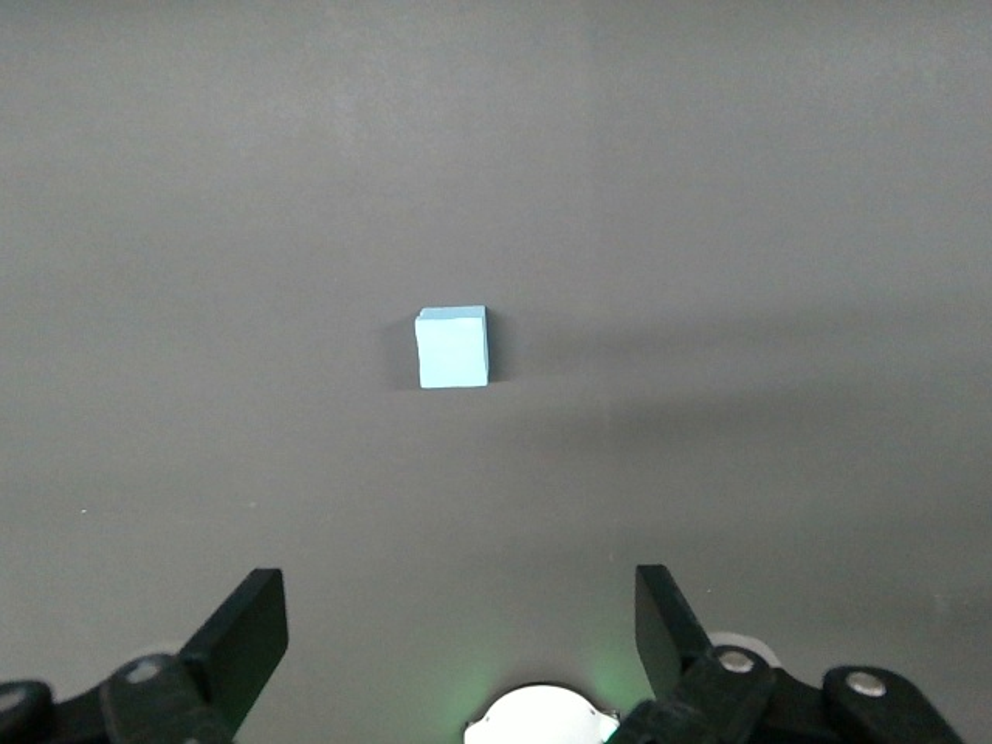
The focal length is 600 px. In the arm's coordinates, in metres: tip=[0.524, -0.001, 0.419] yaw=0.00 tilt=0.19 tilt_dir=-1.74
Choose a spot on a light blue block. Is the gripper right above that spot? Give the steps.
Light blue block: at (453, 347)
Going straight down, the gripper lands at: (503, 320)
Offset right in the picture ≈ -0.042 m
Offset up in the picture ≈ -0.014 m
Picture right, in the arm's axes = (cos(yaw), sin(yaw)) = (cos(0.00), sin(0.00)) = (1.000, 0.000)
Picture up, in the arm's axes = (-sin(yaw), cos(yaw)) = (0.000, 1.000)
Move = offset right × picture right + offset up × picture up = -0.042 × (1.000, 0.000) + (-0.014) × (0.000, 1.000) = (-0.042, -0.014) m
Target = tip + move = (0.524, -0.001) + (-0.042, -0.014) = (0.482, -0.015) m
Length of the move = √((-0.042)² + (-0.014)²) = 0.044 m
Lined up (within 0.02 m)? 0.044 ≥ 0.02, so no
